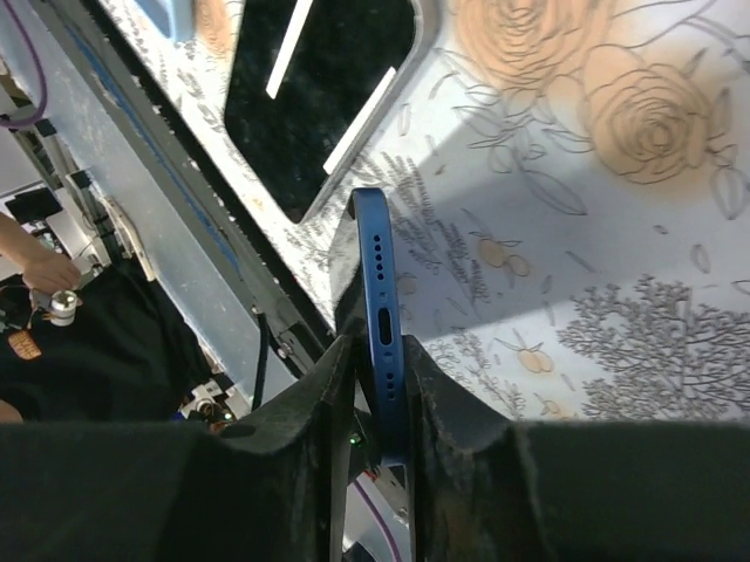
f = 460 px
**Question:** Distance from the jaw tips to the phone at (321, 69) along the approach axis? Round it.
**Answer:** 3 inches

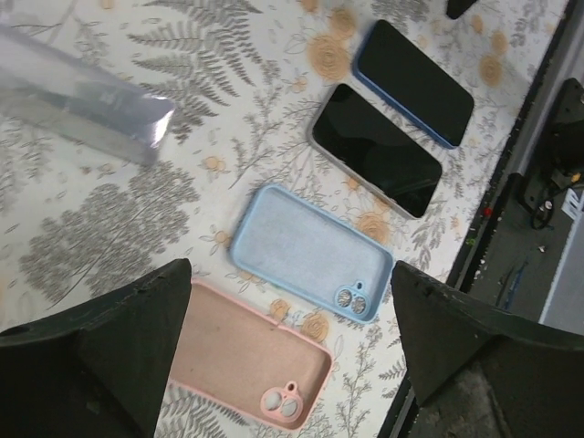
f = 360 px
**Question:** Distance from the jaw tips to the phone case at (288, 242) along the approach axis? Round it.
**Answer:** 4 inches

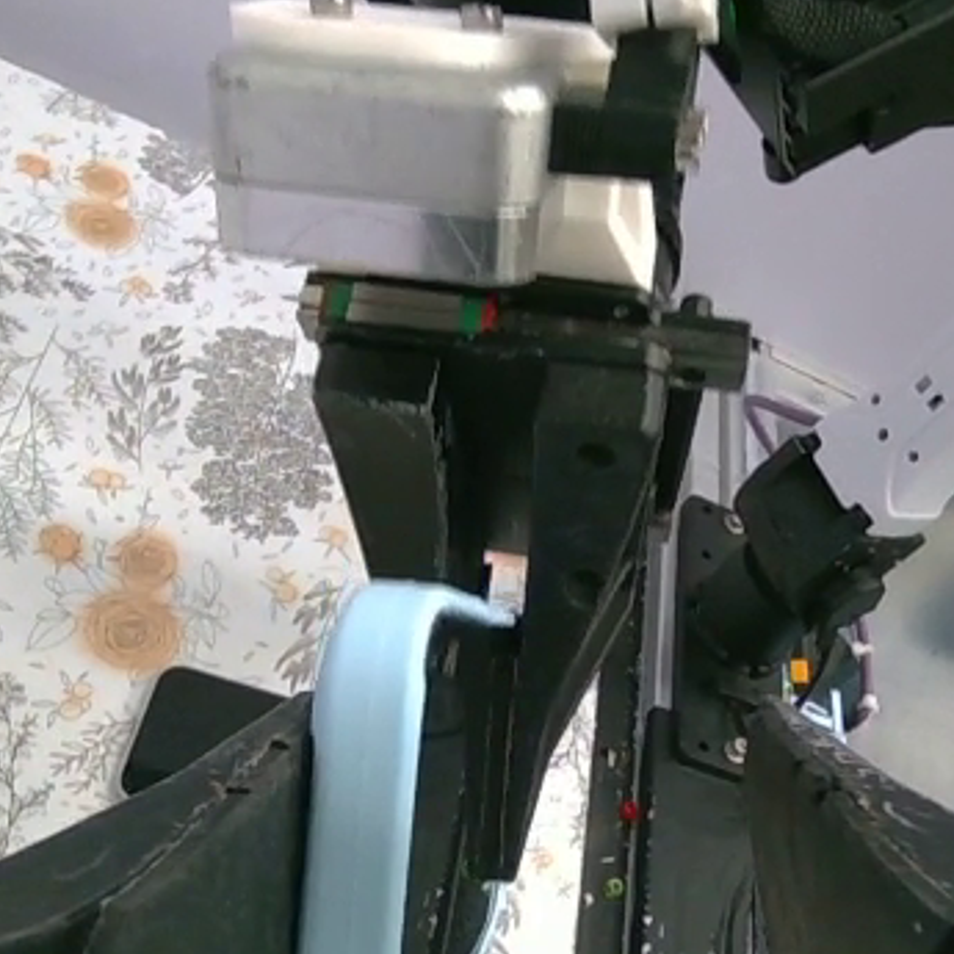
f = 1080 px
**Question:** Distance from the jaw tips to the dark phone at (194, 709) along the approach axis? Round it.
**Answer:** 7 inches

